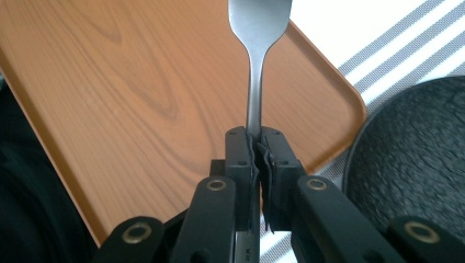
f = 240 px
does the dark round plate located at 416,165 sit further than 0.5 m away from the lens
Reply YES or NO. NO
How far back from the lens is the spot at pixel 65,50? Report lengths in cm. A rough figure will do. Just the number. 26
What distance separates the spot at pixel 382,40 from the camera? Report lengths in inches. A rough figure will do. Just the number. 9
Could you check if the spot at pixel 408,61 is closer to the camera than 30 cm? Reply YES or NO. YES
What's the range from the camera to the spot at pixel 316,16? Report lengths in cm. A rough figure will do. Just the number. 25
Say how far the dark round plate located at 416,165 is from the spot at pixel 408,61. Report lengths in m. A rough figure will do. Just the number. 0.10
